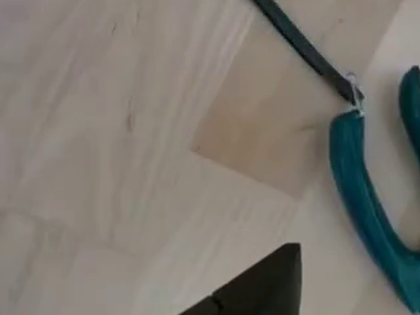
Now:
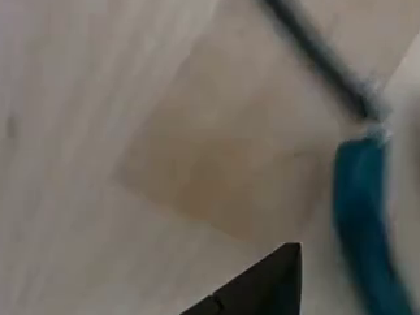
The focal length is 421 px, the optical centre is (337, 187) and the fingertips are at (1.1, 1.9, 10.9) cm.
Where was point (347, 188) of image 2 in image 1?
[339, 149]
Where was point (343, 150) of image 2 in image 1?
[335, 124]
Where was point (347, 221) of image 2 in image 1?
[340, 171]
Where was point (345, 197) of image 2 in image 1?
[338, 155]
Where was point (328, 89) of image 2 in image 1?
[321, 81]
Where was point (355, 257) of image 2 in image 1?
[347, 191]
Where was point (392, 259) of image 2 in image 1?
[374, 198]
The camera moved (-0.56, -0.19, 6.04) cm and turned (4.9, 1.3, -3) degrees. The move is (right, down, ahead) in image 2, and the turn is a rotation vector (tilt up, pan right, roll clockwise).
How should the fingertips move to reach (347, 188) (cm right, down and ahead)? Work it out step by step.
In image 1: (339, 149)
Lens distortion: small, but the parallax is too slight for a reliable depth
Depth by eye ≈ 11.3 cm
Right of the camera = (x − centre x) × depth / focal length = (347 − 337) × 11.3 / 421 = 0.3 cm
Down from the camera = (y − centre y) × depth / focal length = (188 − 187) × 11.3 / 421 = 0.0 cm
From the fingertips = (right, down, depth) − fingertips = (0.3, 0.0, 11.3) − (1.1, 1.9, 10.9) = (-0.8, -1.9, 0.4) cm
If I closed now, would that point be between the fingertips? maybe
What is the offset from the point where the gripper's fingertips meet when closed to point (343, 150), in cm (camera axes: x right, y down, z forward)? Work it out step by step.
In image 1: (335, 124)
Lens distortion: small
Without the rotation = (335, 124) rotated by (-4.9, -1.3, 3) degrees = (328, 160)
Shift in x = 328 − 343 = -15 px
Pixels from centre = 328 − 337 = -9 px
Depth = (focal length × move right − pixels from centre × move ahead) / shift = (421 × (-0.56) − (-9) × 6.04) / (-15) = (-235.76 − (-54.36)) / (-15) = -181.4 / (-15) = 12.1 cm
Right of the camera = (x − centre x) × depth / focal length = (343 − 337) × 12.1 / 421 = 0.2 cm
Down from the camera = (y − centre y) × depth / focal length = (150 − 187) × 12.1 / 421 = -1.1 cm
From the fingertips = (right, down, depth) − fingertips = (0.2, -1.1, 12.1) − (1.1, 1.9, 10.9) = (-0.9, -3.0, 1.2) cm
If I closed now, would that point be between the fingertips? no
